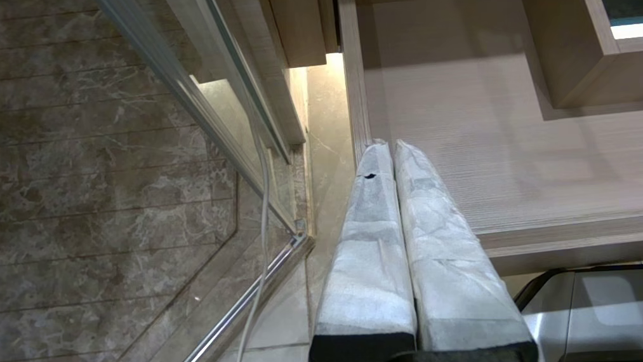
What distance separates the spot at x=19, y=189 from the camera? Approx. 79.1 centimetres
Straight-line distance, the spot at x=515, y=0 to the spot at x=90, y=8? Approx. 78.7 centimetres
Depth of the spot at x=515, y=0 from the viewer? Approx. 55.2 centimetres
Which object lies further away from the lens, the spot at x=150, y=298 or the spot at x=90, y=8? The spot at x=90, y=8
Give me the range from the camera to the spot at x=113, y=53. Approx. 88.1 centimetres
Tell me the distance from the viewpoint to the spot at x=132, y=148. Approx. 80.4 centimetres
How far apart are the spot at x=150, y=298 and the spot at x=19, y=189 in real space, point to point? Approx. 33.9 centimetres
